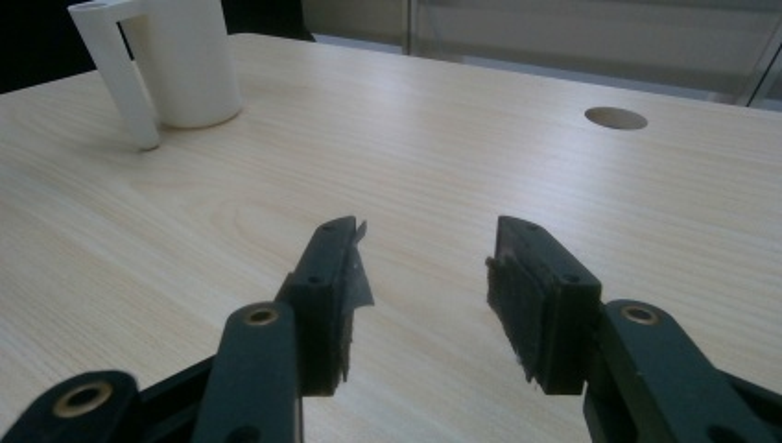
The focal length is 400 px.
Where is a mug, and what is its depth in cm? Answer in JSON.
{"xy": [172, 28], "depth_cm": 28.4}
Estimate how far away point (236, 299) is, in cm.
18.5
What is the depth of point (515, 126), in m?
0.332
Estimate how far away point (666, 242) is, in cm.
21.3
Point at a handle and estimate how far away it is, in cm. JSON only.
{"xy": [98, 37], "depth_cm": 25.1}
